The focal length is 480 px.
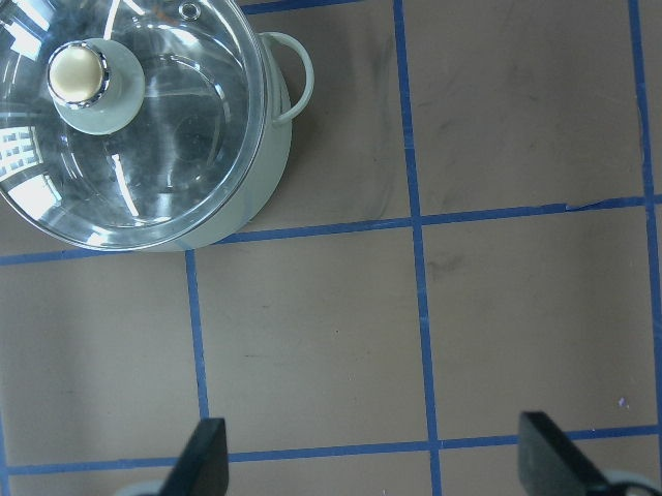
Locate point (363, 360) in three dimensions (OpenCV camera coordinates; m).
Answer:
(0.028, 0.123, 0.507)

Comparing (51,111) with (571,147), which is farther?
(571,147)

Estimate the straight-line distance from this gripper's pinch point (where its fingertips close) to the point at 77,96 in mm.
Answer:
290

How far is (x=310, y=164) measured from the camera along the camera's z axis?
50.1cm

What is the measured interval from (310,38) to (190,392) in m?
0.398

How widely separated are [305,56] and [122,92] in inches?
5.42

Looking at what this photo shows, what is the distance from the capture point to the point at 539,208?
1.607ft

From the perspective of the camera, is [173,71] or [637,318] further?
[637,318]

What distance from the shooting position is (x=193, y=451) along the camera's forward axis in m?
0.122

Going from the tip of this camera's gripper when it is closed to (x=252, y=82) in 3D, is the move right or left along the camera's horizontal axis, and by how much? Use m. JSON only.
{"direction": "left", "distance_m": 0.077}

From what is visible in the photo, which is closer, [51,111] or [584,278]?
[51,111]

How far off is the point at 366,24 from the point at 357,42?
0.021 m

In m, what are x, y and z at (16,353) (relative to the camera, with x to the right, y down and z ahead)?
(-0.358, 0.122, 0.529)

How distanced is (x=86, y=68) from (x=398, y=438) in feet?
1.452

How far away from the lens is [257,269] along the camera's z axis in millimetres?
509

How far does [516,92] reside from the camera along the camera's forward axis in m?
0.486

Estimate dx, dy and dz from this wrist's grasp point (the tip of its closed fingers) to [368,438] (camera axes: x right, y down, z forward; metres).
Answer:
(0.023, 0.147, 0.351)

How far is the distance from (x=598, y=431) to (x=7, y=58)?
653 mm

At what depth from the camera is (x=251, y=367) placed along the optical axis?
20.26 inches

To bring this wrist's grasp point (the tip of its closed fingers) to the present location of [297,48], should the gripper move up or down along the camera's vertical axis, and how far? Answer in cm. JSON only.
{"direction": "up", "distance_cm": 21.4}

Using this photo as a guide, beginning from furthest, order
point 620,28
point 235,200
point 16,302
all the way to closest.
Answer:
point 16,302, point 620,28, point 235,200

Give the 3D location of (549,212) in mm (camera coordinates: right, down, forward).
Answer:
(218, -33, 489)

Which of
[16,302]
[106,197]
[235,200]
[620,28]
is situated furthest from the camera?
[16,302]

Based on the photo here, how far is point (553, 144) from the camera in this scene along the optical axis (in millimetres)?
486

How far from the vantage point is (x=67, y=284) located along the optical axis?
1.714 ft

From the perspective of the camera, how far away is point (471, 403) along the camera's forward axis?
19.79 inches

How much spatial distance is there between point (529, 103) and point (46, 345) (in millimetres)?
578
